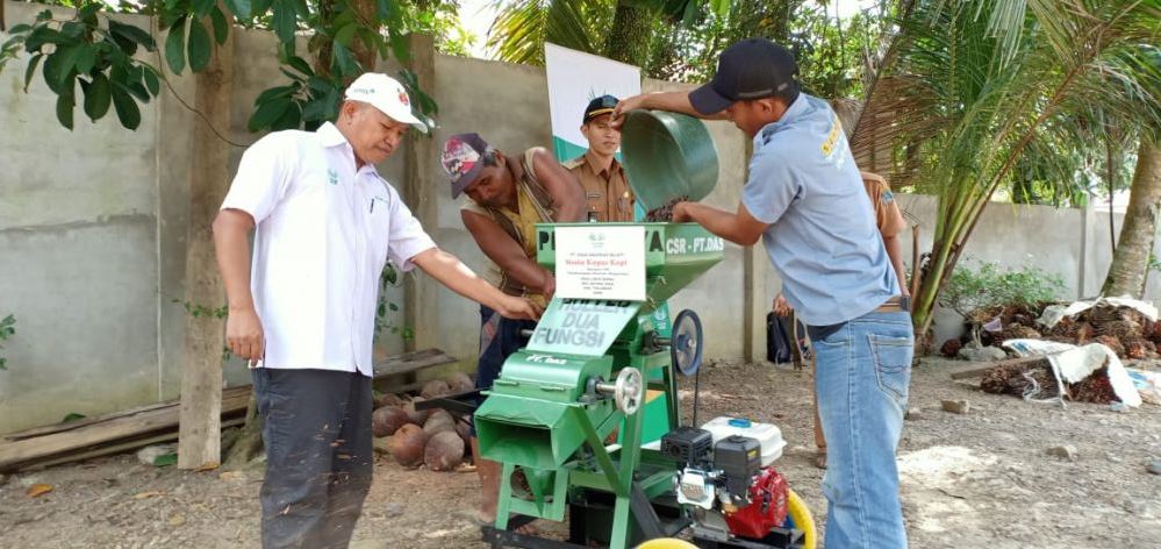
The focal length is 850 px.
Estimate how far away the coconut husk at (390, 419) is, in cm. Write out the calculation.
Endpoints: (372, 421), (408, 421)
Real size ~ 20.2 cm
Apparent size = 408 - 372 = 36 px
Distance = focal length * real size / apparent size = 850 * 20.2 / 36 = 476.9 cm
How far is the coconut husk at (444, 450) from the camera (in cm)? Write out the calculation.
Endpoints: (423, 451), (465, 451)
Real size ~ 21.7 cm
Apparent size = 465 - 423 = 42 px
Distance = focal length * real size / apparent size = 850 * 21.7 / 42 = 439.2 cm
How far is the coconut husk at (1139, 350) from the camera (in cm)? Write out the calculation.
Endpoints: (1124, 352), (1156, 348)
Real size ~ 30.9 cm
Apparent size = sqrt((1156 - 1124)**2 + (352 - 348)**2) = 32 px
Distance = focal length * real size / apparent size = 850 * 30.9 / 32 = 820.8 cm
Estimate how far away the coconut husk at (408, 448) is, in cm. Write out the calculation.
Endpoints: (409, 423), (410, 468)
Real size ~ 23.6 cm
Apparent size = sqrt((410 - 409)**2 + (468 - 423)**2) = 45 px
Distance = focal length * real size / apparent size = 850 * 23.6 / 45 = 445.8 cm
